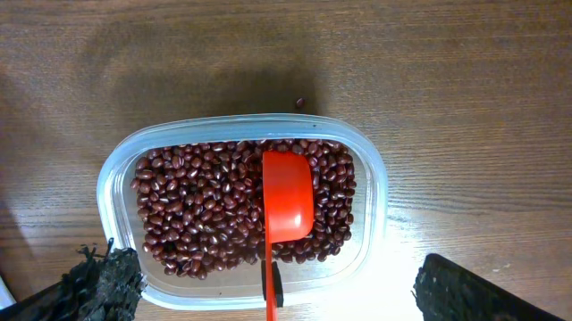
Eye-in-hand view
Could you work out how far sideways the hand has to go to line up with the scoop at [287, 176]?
0.2cm right
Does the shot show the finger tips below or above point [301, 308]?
above
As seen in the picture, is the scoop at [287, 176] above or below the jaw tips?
above
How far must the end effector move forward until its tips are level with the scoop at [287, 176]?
8.1cm
